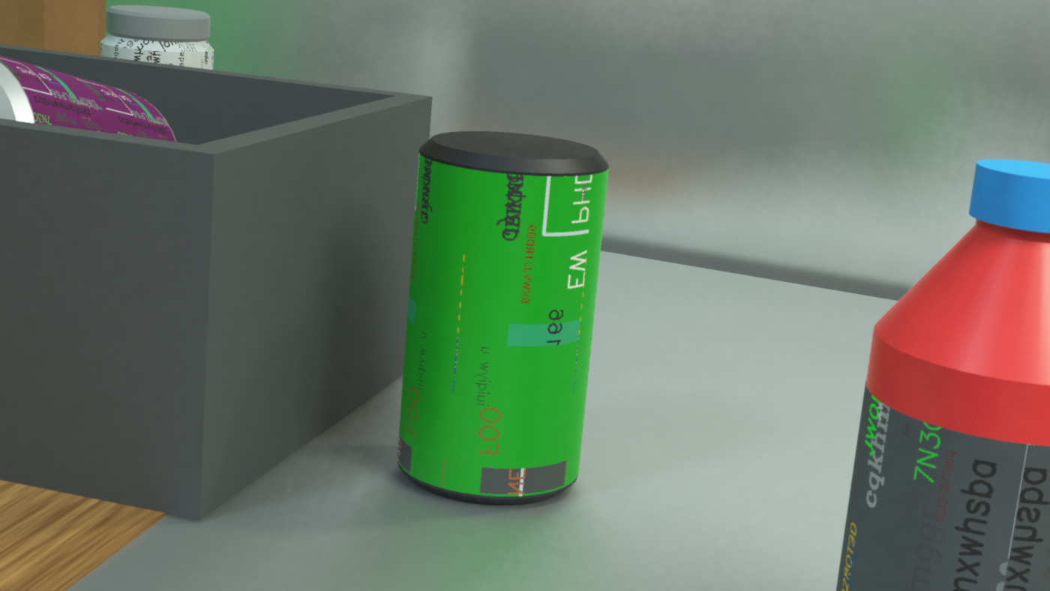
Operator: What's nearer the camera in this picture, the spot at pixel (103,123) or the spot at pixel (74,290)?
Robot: the spot at pixel (74,290)
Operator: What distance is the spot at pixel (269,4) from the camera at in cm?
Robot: around 107.2 centimeters
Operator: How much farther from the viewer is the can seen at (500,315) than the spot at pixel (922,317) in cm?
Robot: around 13.9 centimeters
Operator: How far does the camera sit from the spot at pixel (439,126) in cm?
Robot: around 104.0 centimeters
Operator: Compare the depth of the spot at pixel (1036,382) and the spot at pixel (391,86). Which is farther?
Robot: the spot at pixel (391,86)
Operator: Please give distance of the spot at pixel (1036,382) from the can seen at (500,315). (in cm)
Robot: around 20.5 centimeters
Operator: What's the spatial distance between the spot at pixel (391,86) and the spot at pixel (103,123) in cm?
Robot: around 45.6 centimeters
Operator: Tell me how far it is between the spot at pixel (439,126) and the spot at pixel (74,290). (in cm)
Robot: around 54.5 centimeters
